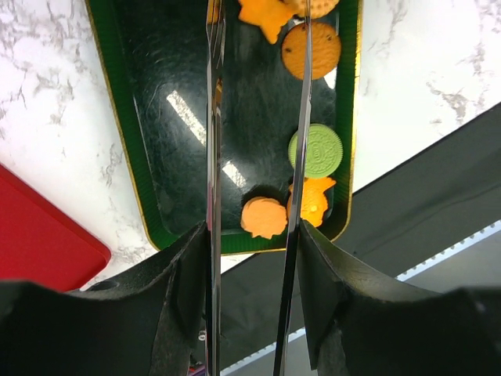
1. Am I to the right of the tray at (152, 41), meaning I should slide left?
Yes
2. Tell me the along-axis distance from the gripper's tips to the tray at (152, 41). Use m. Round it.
0.15 m
